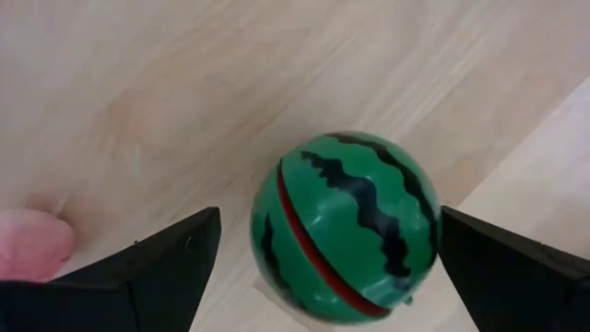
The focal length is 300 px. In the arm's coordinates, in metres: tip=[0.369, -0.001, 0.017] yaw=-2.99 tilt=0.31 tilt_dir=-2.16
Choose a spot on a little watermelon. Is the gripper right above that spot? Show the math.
Little watermelon: at (346, 226)
Where the gripper would land: (324, 218)
Offset right in the image ≈ -0.004 m
Offset up in the image ≈ 0.007 m (as if seen from straight overhead; perspective puts the point's pixel below the landing spot)
Image right, in the arm's axes = (cos(yaw), sin(yaw)) = (cos(-2.99), sin(-2.99)) = (-0.989, -0.151)
Image up, in the arm's axes = (-sin(yaw), cos(yaw)) = (0.151, -0.989)
Move = offset right × image right + offset up × image up = -0.004 × (-0.989, -0.151) + 0.007 × (0.151, -0.989) = (0.005, -0.006) m
Goal = tip + move = (0.369, -0.001) + (0.005, -0.006) = (0.374, -0.007) m
Distance to move = √(0.005² + (-0.006)²) = 0.008 m
Lined up (within 0.02 m)? 0.008 < 0.02, so yes
